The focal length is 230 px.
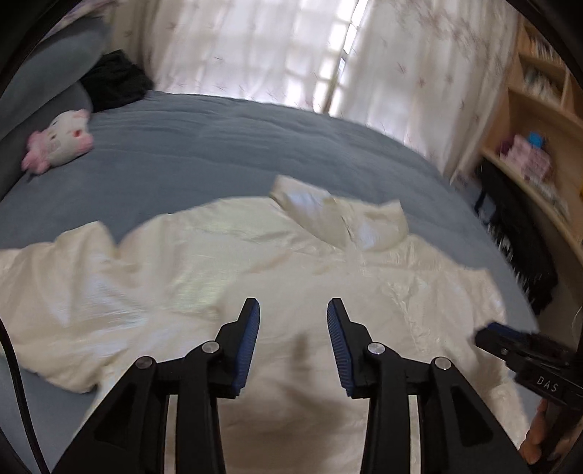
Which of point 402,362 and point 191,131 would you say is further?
point 191,131

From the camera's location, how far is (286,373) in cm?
15.6

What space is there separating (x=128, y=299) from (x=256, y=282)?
12.2 cm

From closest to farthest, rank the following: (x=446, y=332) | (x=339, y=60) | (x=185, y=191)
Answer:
1. (x=446, y=332)
2. (x=185, y=191)
3. (x=339, y=60)

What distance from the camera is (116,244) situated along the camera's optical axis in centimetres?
24.1

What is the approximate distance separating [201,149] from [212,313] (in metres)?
0.400

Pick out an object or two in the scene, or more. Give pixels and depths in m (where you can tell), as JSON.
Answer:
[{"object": "dark garment", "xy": [115, 82]}, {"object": "blue-grey bed", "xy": [218, 152], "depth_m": 0.456}]

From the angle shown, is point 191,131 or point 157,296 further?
point 191,131

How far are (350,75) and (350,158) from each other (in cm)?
65.0

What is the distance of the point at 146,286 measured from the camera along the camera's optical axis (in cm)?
17.4

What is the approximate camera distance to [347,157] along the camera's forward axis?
595mm

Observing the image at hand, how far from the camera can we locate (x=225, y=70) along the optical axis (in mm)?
861

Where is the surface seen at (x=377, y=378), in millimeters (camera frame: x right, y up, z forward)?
(28, -46, 60)

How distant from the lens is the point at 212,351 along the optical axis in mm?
64

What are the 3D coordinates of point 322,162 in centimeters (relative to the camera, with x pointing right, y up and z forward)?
(7.5, 17.8, 52.7)

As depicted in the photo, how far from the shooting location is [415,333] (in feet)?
0.695

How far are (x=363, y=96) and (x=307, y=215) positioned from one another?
1009 mm

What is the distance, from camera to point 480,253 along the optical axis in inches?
18.08
